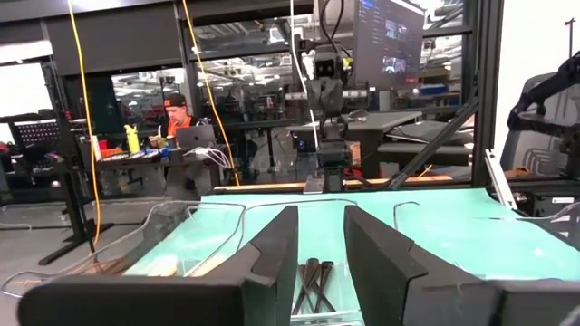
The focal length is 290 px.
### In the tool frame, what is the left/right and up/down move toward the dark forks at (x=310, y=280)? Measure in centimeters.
right 1.4 centimeters, down 24.2 centimeters

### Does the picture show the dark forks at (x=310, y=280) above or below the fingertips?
below

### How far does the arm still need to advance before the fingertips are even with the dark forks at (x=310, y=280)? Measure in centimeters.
24.3 centimeters

